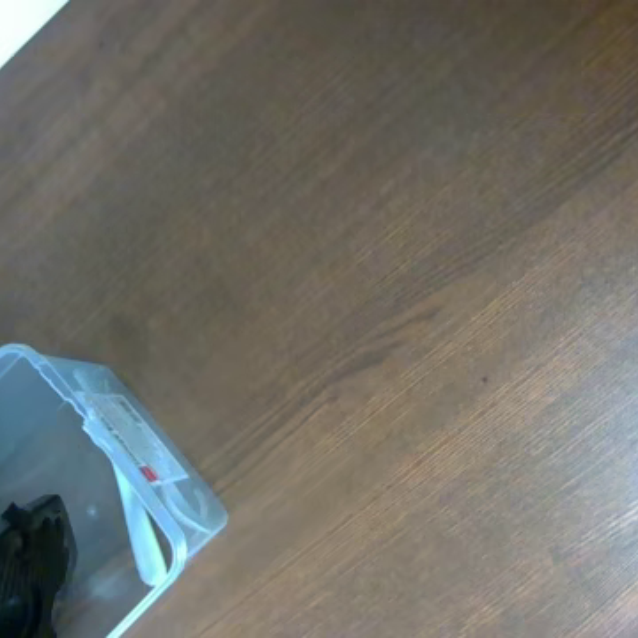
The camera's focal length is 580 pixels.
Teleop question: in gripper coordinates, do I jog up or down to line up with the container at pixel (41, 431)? down
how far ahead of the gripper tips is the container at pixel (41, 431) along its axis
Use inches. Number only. 12.1
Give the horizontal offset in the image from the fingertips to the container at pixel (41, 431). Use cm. left by 25.1
